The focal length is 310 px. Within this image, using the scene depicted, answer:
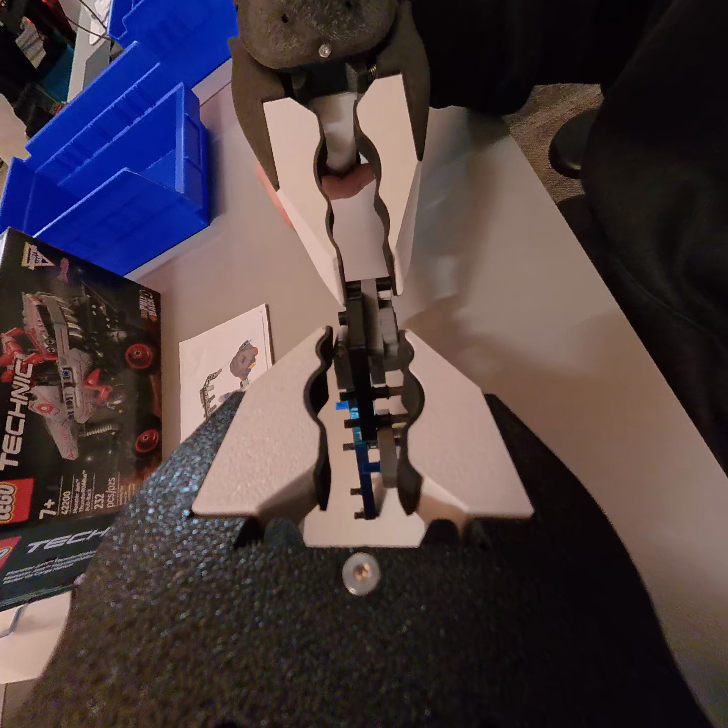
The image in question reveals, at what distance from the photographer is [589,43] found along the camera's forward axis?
22.2cm

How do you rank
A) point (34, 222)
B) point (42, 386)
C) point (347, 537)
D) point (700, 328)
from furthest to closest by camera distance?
point (34, 222)
point (42, 386)
point (347, 537)
point (700, 328)

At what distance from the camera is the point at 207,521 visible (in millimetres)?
61

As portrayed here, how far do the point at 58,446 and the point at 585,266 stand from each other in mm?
436

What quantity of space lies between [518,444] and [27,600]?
407 mm

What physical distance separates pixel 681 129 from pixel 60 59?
4.256 m

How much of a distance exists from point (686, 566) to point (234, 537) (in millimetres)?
232

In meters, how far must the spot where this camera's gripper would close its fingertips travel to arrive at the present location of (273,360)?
0.175

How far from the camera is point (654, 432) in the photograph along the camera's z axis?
179mm

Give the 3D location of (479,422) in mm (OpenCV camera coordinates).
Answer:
(32, 16, 84)

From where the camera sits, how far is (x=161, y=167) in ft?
1.560

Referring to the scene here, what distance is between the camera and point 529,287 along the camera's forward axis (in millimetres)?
225

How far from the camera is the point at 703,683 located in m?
0.150

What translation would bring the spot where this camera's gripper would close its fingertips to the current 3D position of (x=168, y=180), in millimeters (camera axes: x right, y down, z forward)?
(-295, -263, 308)

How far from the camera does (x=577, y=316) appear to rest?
8.20 inches

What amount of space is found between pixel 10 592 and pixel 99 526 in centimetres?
6.4

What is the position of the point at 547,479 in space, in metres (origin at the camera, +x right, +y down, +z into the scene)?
(0.042, 0.026, 0.070)

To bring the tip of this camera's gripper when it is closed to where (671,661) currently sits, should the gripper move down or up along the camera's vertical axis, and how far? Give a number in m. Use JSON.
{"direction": "down", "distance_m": 0.058}

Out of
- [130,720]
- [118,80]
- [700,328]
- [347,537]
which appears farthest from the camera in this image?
[118,80]

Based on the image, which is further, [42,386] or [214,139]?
[214,139]

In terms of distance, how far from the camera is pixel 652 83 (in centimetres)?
16.8

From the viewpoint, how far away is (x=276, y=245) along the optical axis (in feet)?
1.114

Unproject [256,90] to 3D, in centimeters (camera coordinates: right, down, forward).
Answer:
(-5.1, -13.0, 14.6)

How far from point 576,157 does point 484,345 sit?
1.867 feet

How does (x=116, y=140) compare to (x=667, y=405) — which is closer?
(x=667, y=405)

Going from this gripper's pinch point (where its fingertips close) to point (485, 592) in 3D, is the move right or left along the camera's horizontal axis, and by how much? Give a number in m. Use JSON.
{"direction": "right", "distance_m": 0.019}

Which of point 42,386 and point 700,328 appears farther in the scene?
point 42,386
